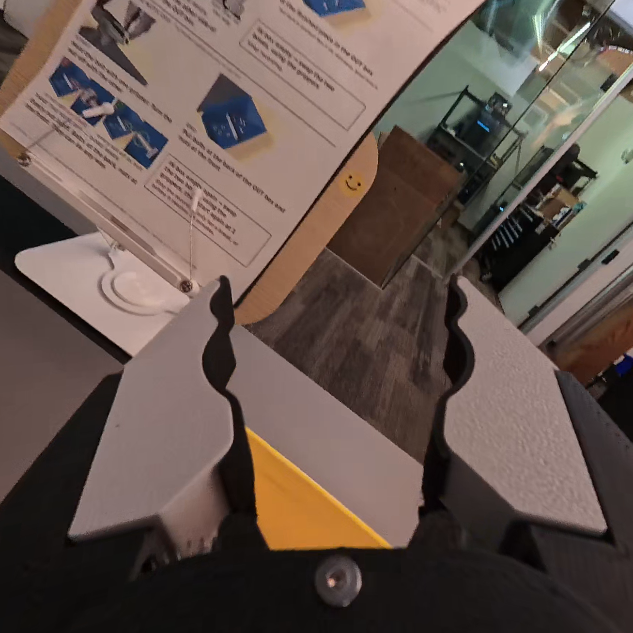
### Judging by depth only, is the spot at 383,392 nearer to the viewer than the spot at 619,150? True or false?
True

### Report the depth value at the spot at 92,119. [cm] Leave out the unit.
38.5

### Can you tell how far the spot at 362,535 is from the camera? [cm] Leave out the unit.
33.2

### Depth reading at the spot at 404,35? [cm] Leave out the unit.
35.0

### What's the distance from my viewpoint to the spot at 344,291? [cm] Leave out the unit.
255.4

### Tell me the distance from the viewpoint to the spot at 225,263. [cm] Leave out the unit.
38.1

